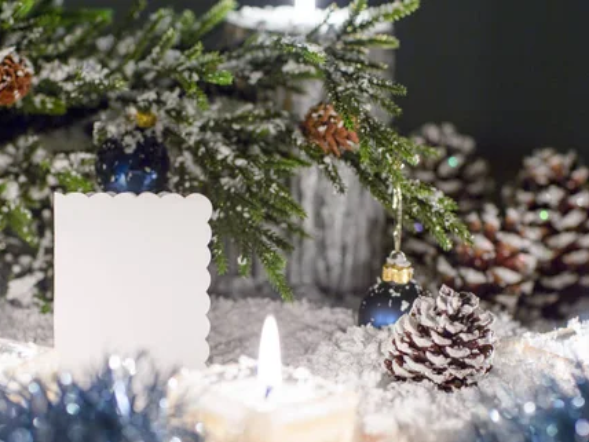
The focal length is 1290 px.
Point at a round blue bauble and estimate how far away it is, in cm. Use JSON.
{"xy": [132, 167], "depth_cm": 63.1}
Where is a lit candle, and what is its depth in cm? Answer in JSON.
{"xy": [270, 416], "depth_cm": 49.3}
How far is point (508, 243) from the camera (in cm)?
70.5
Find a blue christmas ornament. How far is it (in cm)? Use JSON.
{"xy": [390, 293], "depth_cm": 64.5}
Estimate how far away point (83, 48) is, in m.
0.69
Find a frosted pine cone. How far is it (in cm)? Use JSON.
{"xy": [563, 227], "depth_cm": 70.6}
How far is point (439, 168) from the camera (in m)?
0.73
